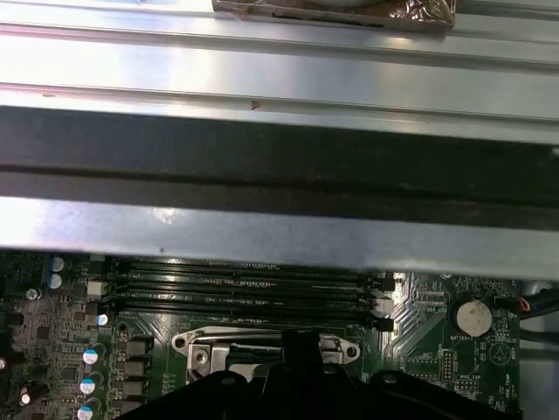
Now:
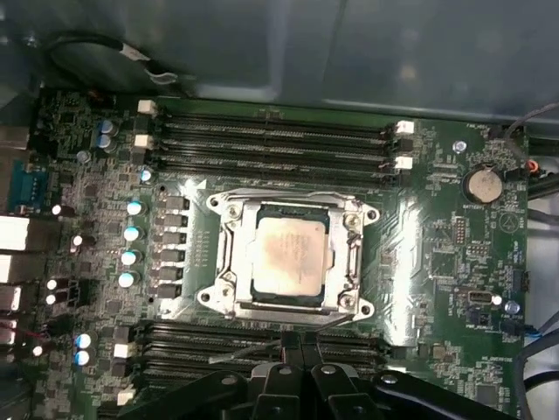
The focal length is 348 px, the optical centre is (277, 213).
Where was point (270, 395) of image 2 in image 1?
on the gripper
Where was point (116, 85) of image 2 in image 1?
hidden
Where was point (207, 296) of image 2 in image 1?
out of view
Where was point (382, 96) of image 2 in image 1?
hidden
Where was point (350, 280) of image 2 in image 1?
out of view
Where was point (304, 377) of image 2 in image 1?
on the gripper
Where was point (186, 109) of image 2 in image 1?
hidden
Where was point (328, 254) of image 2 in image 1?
hidden
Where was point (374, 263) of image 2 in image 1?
hidden
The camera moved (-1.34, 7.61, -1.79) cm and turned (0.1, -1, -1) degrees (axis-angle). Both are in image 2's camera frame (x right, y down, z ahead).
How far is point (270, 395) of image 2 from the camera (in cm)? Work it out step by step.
Same point in image 1: it moves with the camera, so can't triangulate
Estimated depth ≈ 9.4 cm
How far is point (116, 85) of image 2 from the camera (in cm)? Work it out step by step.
Same point in image 1: hidden, so can't triangulate
Estimated depth ≈ 20.4 cm
